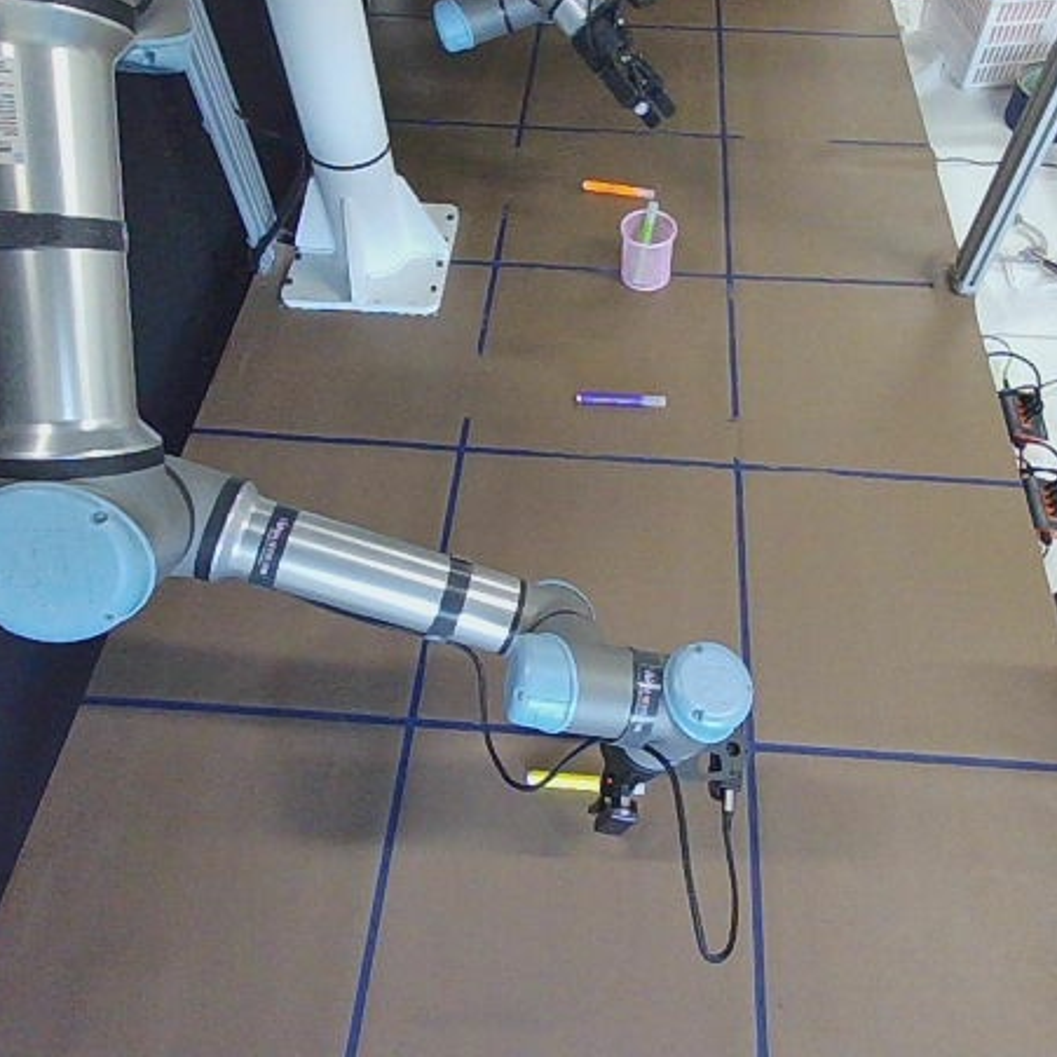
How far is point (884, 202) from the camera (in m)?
1.575
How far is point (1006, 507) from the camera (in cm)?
119.3
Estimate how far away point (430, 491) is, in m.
1.214
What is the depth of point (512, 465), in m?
1.233
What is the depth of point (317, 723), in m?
1.023
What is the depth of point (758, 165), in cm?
164.1
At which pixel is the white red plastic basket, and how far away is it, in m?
(999, 5), 1.804 m
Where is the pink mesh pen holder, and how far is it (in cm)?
(645, 251), 141.1 cm
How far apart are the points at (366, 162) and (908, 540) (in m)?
0.941
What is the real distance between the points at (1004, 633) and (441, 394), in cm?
83.8
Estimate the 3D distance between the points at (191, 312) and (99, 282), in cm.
95.9
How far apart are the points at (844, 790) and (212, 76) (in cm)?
124.7
